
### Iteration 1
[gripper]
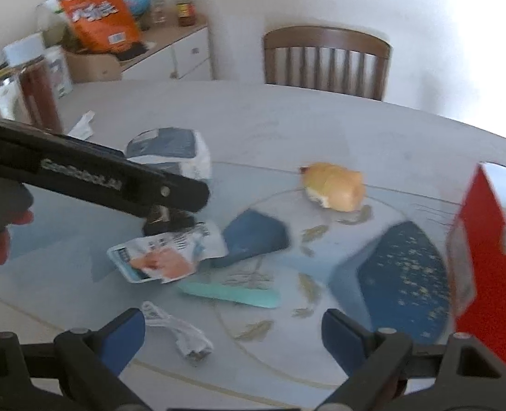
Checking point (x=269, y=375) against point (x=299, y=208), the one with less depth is point (x=269, y=375).
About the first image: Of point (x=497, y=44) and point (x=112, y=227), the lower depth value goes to point (x=112, y=227).
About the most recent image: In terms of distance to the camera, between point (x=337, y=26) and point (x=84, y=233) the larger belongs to point (x=337, y=26).

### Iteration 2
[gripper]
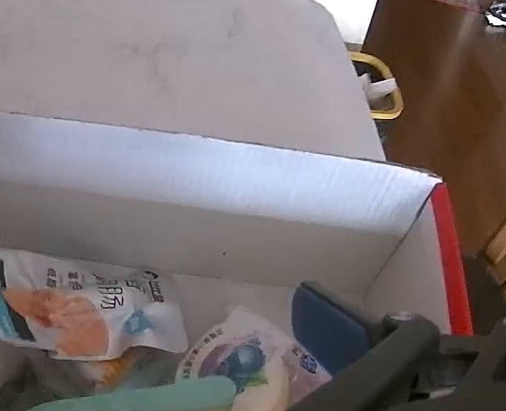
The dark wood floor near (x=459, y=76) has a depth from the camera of 192.8 centimetres.
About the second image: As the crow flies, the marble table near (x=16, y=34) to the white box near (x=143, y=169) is 27.9 centimetres.
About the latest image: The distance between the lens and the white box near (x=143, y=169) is 24.0 centimetres.
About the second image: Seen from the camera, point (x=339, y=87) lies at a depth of 45.0 centimetres.
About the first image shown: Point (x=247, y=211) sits 39.2 centimetres from the camera.
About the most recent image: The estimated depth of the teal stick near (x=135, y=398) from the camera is 21.6 centimetres.
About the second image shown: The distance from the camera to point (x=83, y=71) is 40.5 centimetres.
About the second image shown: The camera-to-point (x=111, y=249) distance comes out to 28.7 centimetres.
